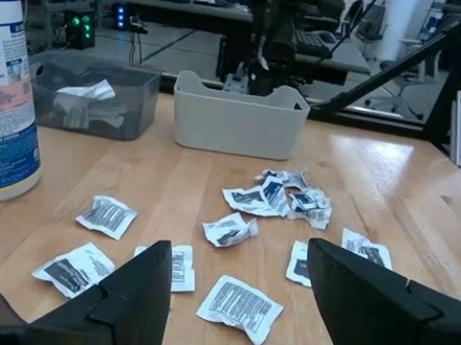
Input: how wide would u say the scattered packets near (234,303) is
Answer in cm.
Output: Best guess: 5.4 cm.
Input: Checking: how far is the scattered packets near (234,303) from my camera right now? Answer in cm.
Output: Somewhere near 26.2 cm.
